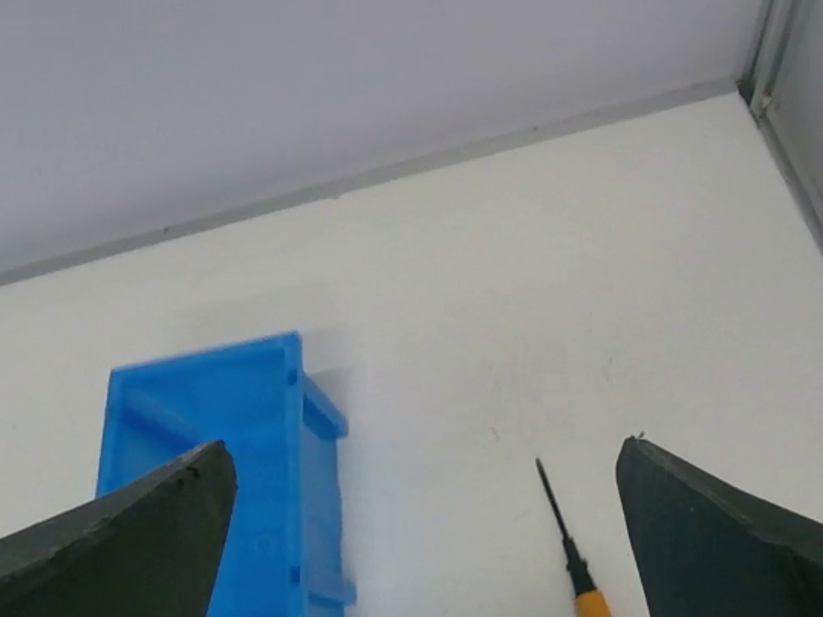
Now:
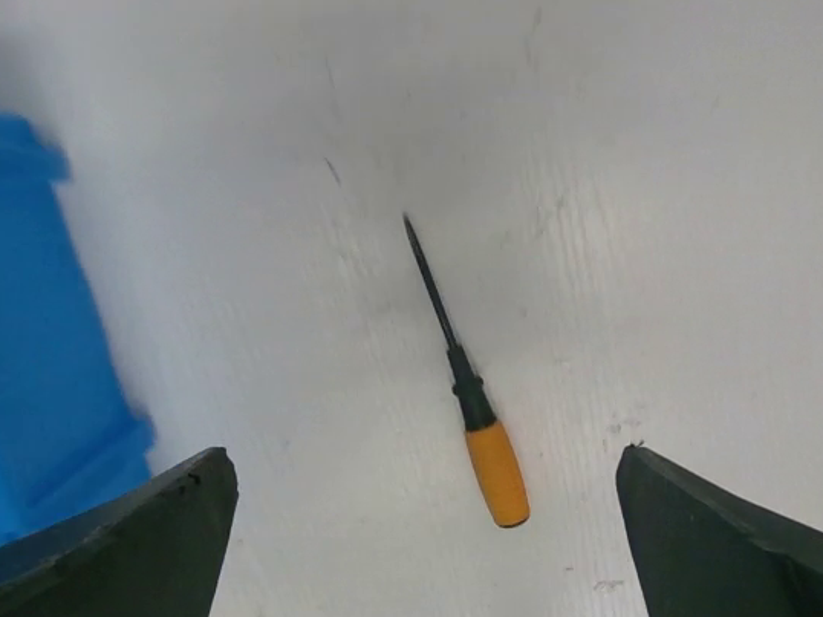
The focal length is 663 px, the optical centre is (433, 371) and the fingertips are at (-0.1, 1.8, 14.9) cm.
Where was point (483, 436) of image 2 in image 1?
[587, 597]
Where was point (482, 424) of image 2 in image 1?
[586, 590]
